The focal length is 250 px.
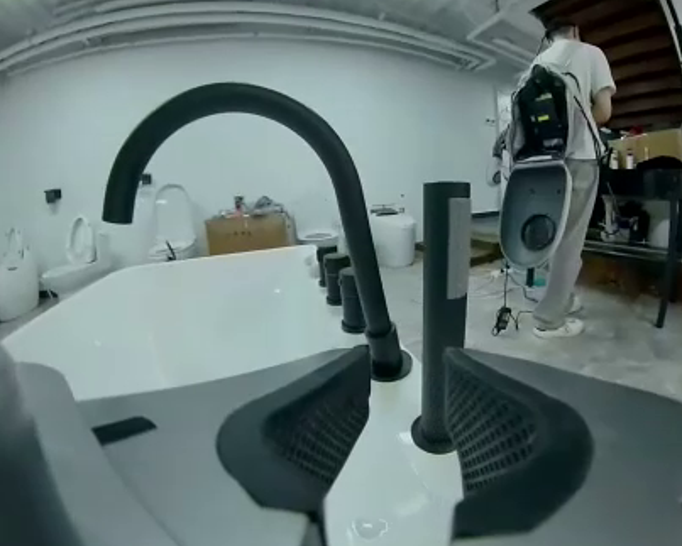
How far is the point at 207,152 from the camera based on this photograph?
8.918 ft

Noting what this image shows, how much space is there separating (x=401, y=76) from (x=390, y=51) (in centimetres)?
43.4

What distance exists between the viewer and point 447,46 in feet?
8.040

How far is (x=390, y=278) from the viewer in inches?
109.73

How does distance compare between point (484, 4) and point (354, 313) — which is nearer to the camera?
point (354, 313)

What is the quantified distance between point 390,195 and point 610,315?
294.9 centimetres

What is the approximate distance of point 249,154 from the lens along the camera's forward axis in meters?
2.843

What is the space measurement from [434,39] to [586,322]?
12.127ft

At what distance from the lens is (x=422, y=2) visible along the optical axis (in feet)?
6.650

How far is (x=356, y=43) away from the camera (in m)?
2.517

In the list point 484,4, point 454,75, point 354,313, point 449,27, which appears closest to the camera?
point 354,313

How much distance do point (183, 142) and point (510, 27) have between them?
15.136ft

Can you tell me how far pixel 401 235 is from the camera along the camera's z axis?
288.5 cm

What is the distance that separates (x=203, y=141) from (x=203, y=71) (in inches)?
34.28

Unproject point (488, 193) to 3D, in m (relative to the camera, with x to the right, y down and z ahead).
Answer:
(2.680, -1.398, 3.995)

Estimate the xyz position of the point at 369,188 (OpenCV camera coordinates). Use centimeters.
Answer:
(37.2, -115.2, 335.4)

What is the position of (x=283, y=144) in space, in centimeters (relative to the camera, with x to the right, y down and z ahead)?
(-76.0, -153.3, 290.5)

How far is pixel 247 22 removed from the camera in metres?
2.207

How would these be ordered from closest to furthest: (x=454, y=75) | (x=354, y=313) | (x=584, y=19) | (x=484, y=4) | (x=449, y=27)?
(x=354, y=313) < (x=584, y=19) < (x=484, y=4) < (x=449, y=27) < (x=454, y=75)

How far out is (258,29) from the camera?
2279 millimetres

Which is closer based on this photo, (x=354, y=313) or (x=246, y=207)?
(x=354, y=313)

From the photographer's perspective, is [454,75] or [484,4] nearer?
[484,4]

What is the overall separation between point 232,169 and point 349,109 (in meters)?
1.688
